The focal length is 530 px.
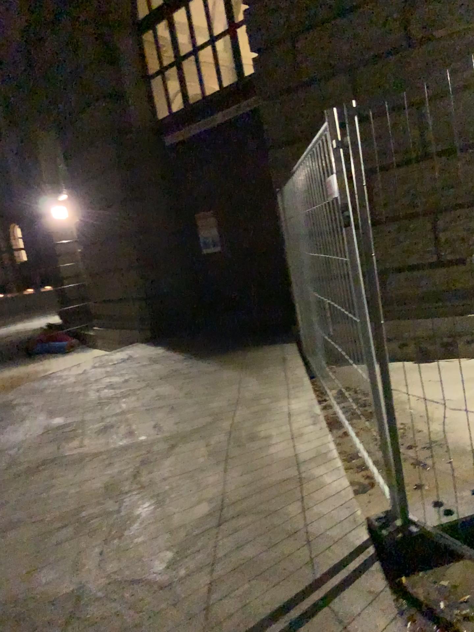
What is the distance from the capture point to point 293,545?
2.39 m

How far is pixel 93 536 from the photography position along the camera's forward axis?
109 inches

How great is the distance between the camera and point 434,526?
220 centimetres

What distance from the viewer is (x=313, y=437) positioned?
3496 mm

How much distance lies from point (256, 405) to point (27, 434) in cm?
200

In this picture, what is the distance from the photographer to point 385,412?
231cm

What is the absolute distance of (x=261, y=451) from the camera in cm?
339

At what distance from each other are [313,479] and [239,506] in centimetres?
45

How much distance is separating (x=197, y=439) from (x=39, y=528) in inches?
47.0

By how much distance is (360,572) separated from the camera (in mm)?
2156

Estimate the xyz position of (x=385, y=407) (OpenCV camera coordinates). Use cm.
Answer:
(65, 43, 231)

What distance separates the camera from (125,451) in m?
3.76

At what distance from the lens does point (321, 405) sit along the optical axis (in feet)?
13.1

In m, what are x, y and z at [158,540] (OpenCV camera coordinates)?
(-0.39, 1.15, 2.62)

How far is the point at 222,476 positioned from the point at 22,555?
1138 mm

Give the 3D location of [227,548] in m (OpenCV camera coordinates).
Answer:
(-0.04, 1.11, 2.45)
